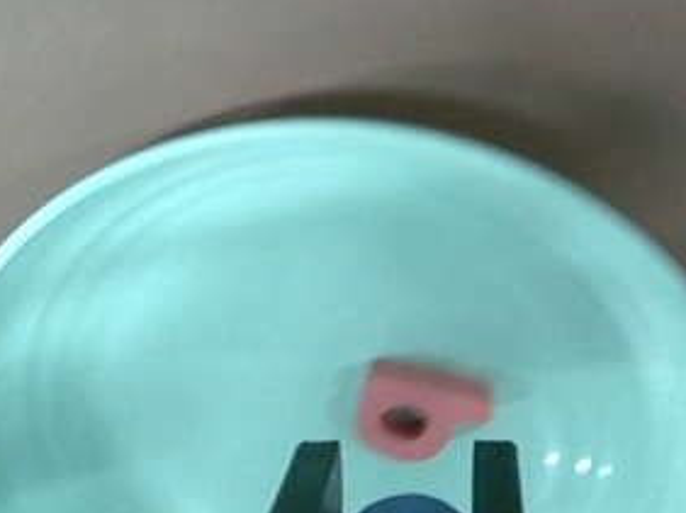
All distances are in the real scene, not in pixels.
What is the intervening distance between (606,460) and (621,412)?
16 millimetres

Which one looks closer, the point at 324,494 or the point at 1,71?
the point at 324,494

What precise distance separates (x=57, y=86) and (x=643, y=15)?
0.430 feet

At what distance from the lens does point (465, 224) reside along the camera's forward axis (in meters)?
0.209

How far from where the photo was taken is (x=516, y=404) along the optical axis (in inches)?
9.24

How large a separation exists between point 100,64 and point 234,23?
3.2 cm

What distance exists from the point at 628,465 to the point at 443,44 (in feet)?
0.377

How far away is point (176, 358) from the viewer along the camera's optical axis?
0.791ft

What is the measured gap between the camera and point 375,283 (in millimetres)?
224

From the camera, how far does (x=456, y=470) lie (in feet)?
0.815

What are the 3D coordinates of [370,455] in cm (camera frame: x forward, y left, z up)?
(24.9, -0.8, -5.0)

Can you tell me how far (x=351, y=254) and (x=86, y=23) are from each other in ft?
0.255

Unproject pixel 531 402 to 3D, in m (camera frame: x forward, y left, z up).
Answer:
(0.234, -0.047, -0.036)

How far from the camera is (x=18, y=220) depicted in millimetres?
237

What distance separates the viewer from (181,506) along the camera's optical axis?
26.4cm

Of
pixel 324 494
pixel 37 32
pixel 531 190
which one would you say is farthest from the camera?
pixel 37 32

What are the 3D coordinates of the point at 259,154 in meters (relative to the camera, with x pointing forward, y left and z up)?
(0.197, 0.017, 0.021)

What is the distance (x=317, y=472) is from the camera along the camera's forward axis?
15.5 cm

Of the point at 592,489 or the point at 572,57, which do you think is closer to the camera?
the point at 572,57

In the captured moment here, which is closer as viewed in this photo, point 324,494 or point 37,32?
point 324,494

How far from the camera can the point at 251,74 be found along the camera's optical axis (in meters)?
0.210

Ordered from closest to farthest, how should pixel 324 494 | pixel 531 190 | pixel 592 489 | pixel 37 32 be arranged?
1. pixel 324 494
2. pixel 531 190
3. pixel 37 32
4. pixel 592 489

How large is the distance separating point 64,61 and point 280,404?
0.097 meters
